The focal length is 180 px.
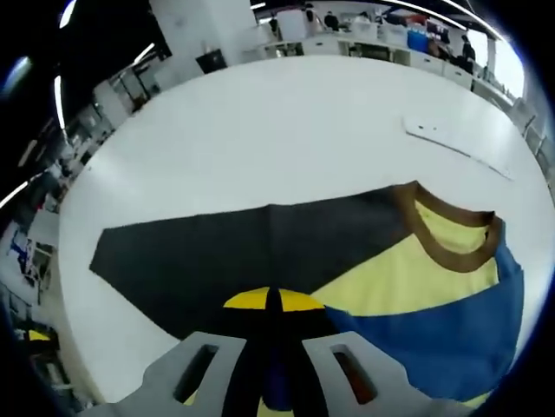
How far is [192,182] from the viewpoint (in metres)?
0.233

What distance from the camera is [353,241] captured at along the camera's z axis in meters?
0.138

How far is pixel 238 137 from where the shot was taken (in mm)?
271

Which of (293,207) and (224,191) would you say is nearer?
(293,207)

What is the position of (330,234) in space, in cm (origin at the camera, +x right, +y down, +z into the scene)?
(4.7, 2.1, 14.7)

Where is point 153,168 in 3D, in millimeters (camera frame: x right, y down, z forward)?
(-237, -81, 299)

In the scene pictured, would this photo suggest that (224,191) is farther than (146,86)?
No

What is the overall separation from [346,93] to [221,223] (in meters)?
0.339

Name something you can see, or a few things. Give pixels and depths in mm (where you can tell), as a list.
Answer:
- blue panel (460,339)
- dark grey panel (261,239): 160 mm
- thin white strip (451,139)
- brown collar (442,213)

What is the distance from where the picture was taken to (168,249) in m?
0.177

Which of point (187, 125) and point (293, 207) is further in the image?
point (187, 125)

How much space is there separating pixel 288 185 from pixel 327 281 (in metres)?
0.105

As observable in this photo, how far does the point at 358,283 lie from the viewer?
11.9 centimetres

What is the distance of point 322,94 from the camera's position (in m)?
0.310

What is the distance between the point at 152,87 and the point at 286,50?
198.15 inches

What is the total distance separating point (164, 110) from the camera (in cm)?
58.4

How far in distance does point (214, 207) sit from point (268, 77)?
0.476 metres

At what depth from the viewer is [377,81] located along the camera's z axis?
327 millimetres
